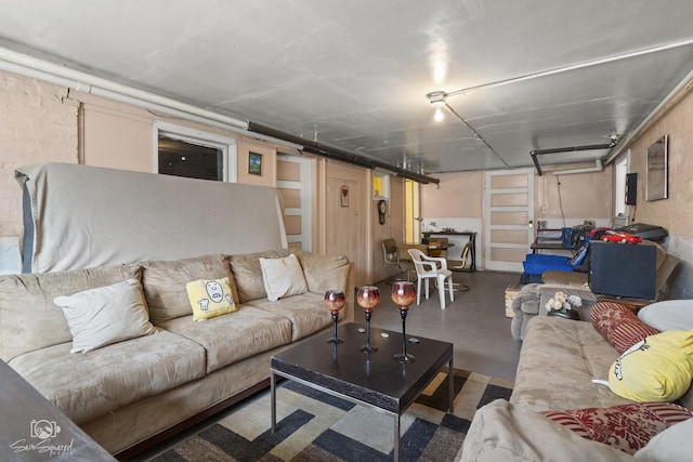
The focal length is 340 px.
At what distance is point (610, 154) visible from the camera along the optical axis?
561cm

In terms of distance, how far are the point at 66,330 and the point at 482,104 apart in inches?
147

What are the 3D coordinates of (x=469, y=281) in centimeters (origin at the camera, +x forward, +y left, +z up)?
(644, -233, -96)

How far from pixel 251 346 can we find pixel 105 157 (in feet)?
6.59

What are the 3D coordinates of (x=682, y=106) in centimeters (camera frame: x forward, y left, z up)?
(279, -277, 102)

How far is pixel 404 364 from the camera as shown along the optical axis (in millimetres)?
1812

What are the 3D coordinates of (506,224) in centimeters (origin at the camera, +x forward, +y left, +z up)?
(749, -352, 14)

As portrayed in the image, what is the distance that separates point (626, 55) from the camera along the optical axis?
228 cm

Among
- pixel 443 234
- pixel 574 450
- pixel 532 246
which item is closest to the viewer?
pixel 574 450

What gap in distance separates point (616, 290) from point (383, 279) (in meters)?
4.46

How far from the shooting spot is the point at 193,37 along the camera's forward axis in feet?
6.75

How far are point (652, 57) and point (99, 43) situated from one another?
3.67 m

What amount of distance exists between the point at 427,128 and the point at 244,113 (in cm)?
217

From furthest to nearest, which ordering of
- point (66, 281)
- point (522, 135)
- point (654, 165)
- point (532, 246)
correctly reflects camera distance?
point (532, 246), point (522, 135), point (654, 165), point (66, 281)

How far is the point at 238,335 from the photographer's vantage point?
7.30 ft

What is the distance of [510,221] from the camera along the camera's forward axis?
24.4ft

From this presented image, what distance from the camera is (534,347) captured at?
1.91 metres

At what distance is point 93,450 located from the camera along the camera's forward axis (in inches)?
29.3

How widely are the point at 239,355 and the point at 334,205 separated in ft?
11.1

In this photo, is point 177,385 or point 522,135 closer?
point 177,385

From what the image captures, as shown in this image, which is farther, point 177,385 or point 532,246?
point 532,246

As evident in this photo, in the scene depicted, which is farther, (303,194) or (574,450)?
(303,194)

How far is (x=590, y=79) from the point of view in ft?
8.89
